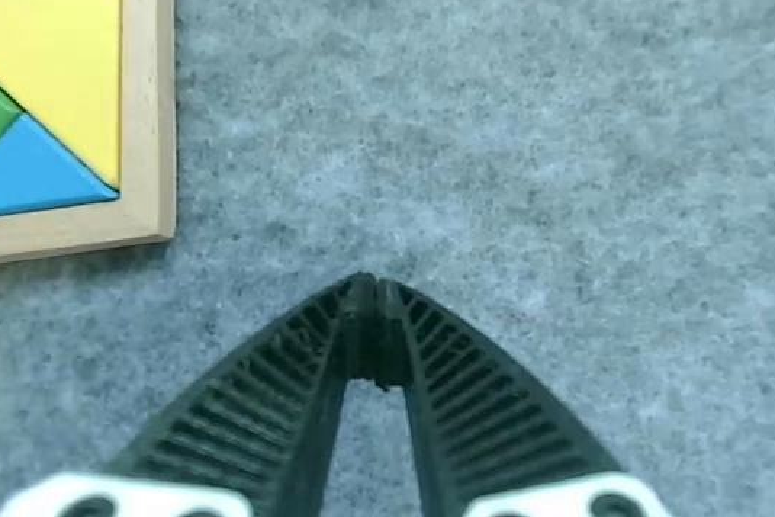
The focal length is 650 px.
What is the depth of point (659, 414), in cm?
13.2
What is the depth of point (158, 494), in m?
0.07
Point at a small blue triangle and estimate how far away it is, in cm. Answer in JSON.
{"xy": [29, 174], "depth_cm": 15.3}
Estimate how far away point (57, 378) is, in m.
0.15
